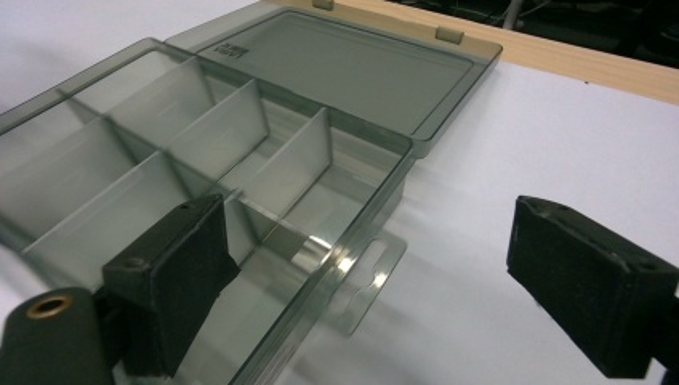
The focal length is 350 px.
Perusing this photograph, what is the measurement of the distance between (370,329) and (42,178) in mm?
170

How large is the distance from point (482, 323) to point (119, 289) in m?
0.136

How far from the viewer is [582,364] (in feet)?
0.442

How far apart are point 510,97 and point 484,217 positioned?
0.103 metres

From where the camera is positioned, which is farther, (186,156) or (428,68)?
(428,68)

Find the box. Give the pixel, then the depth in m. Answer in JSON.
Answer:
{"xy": [200, 137], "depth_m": 0.176}

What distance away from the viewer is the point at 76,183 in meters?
0.181

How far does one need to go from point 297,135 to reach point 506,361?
0.422 ft

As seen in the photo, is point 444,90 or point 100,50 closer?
point 444,90

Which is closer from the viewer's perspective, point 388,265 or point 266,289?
point 388,265

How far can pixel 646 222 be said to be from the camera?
17.0 centimetres

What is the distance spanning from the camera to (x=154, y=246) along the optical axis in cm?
6.9

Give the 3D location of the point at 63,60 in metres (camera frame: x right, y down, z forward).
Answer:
(-0.237, -0.113, 0.297)

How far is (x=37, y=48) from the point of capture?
310 mm

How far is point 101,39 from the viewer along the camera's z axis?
0.318 m

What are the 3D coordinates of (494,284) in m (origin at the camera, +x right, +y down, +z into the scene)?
(0.070, 0.042, 0.156)

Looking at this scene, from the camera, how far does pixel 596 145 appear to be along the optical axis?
0.202m

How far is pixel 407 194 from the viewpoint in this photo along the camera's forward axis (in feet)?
0.618
